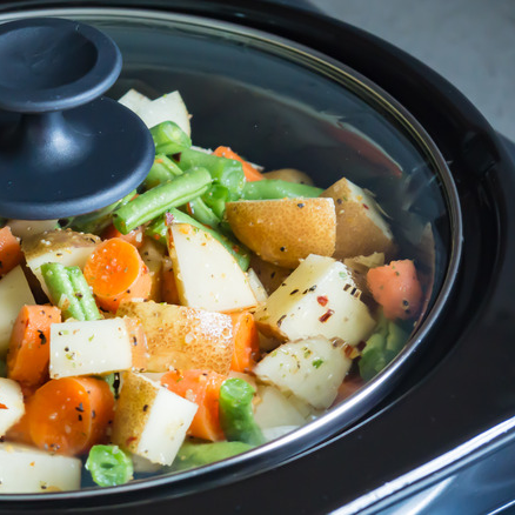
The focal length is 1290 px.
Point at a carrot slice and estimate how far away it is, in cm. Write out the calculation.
Position in the image: (69, 414)
Edge pixels: (29, 432), (114, 398)
Apparent size = sqrt((114 - 29)^2 + (432 - 398)^2) = 92 px
True size: about 2.8 cm
Distance from the camera = focal length * true size / apparent size = 1290 * 2.8 / 92 = 39.3 cm
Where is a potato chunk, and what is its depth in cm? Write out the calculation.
Position in the image: (184, 336)
Edge pixels: (116, 314), (232, 352)
Apparent size = sqrt((232 - 116)^2 + (352 - 314)^2) = 122 px
True size: about 3.8 cm
Distance from the camera = focal length * true size / apparent size = 1290 * 3.8 / 122 = 40.2 cm
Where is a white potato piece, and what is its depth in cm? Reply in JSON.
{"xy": [15, 470], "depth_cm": 38.0}
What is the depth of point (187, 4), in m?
0.52
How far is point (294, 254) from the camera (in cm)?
43.8
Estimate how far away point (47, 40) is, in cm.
40.8
